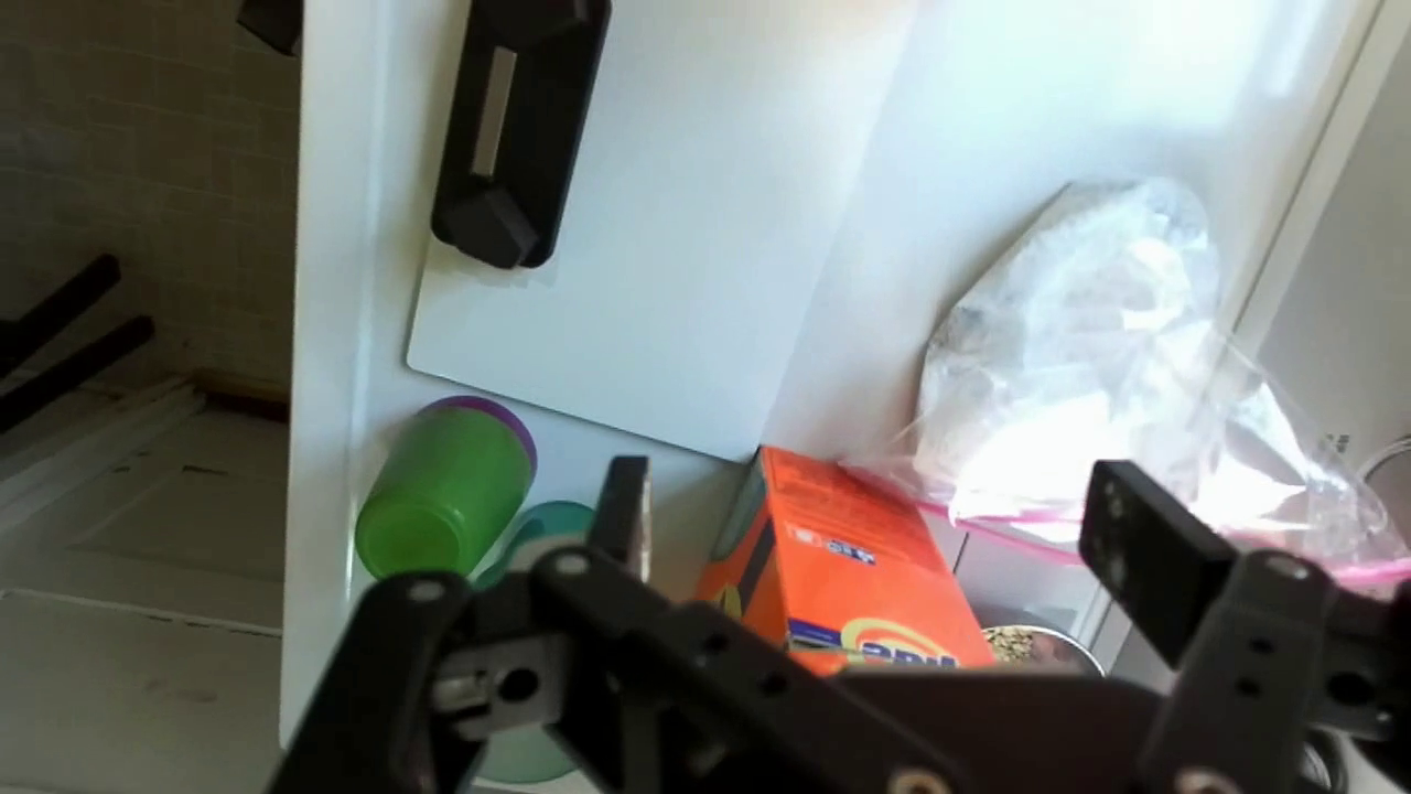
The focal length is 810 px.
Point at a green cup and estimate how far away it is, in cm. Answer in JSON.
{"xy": [443, 503], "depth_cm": 37.1}
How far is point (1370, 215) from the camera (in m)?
0.420
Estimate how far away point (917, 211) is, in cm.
42.1
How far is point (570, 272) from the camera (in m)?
0.428
